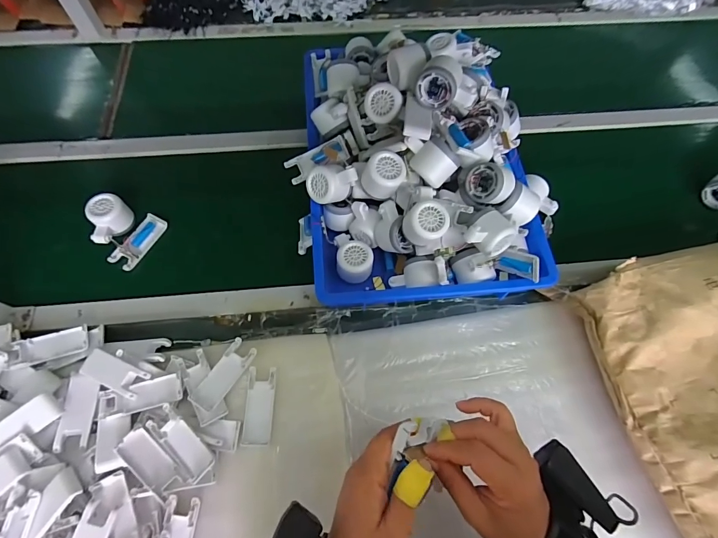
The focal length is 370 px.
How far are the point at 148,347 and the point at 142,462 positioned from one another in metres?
0.158

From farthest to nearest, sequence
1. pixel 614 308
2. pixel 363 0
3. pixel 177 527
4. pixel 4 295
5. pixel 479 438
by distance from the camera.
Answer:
pixel 363 0 → pixel 4 295 → pixel 614 308 → pixel 177 527 → pixel 479 438

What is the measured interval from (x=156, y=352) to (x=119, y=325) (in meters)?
0.086

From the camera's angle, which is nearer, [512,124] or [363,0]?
[512,124]

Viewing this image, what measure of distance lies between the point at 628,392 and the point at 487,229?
0.953 feet

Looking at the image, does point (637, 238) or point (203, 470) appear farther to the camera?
point (637, 238)

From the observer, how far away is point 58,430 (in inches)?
19.28

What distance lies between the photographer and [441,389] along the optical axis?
55.7 cm

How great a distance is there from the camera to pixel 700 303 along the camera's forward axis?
523 mm

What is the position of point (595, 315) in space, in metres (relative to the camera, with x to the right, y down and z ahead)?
(0.345, 0.069, 0.545)

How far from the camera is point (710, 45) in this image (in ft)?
3.817

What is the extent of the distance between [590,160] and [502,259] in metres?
0.490

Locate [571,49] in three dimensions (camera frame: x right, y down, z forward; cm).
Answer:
(54.3, -56.0, 95.3)

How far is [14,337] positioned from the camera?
54.2 centimetres

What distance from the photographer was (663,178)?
76.3cm

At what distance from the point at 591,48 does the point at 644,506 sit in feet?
3.381

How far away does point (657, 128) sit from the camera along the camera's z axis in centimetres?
75.3

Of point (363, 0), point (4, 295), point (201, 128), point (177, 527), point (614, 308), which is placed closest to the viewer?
point (177, 527)

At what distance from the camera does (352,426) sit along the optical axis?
531 mm

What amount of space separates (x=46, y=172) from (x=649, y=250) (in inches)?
46.73

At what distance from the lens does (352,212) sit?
61.3 cm

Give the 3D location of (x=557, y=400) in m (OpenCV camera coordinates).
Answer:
(0.292, 0.194, 0.549)

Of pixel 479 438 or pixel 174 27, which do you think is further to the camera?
pixel 174 27
